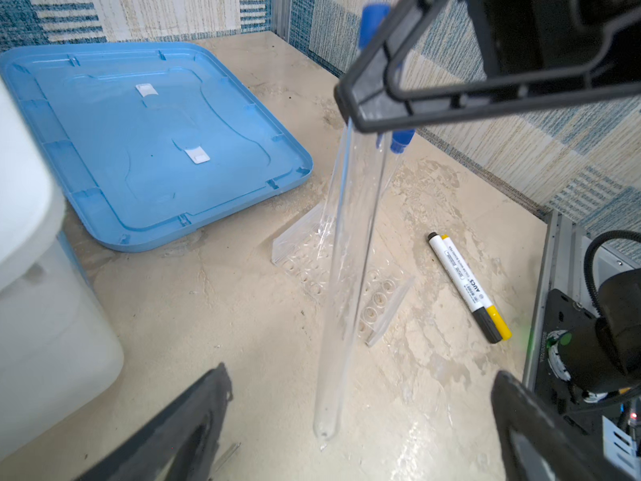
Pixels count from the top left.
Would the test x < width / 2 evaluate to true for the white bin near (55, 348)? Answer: Yes.
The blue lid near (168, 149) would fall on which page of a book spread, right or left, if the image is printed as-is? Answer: Left.
